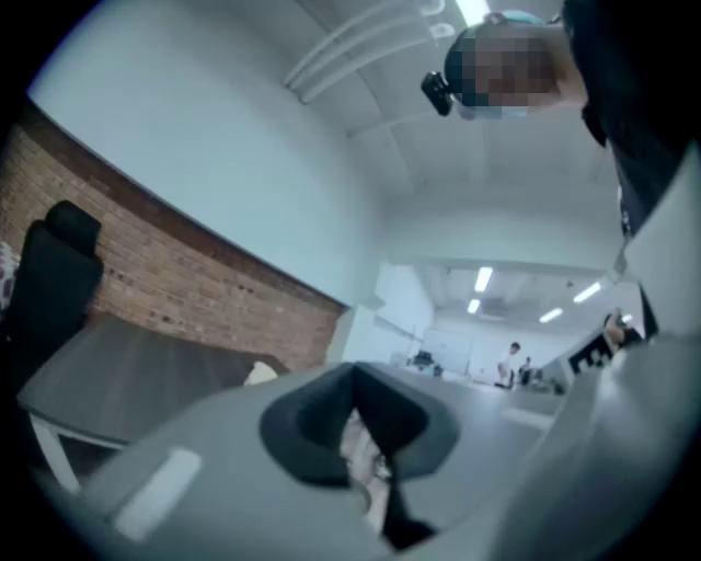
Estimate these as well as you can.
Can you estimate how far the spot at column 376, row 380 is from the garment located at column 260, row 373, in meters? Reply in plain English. distance from the garment located at column 260, row 373 to the spot at column 376, row 380 is roughly 0.87 m
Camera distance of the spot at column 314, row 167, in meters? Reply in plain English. The spot at column 314, row 167 is at a depth of 1.18 m.
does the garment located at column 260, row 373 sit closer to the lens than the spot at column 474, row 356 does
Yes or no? Yes
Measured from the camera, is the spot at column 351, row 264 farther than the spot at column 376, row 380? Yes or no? Yes
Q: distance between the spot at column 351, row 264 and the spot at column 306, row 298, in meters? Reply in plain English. The straight-line distance between the spot at column 351, row 264 and the spot at column 306, row 298 is 0.57 m.
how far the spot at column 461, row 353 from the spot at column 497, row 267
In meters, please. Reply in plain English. The distance from the spot at column 461, row 353 to the spot at column 497, row 267 is 2.54 m.
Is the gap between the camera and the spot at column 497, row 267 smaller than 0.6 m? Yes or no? No
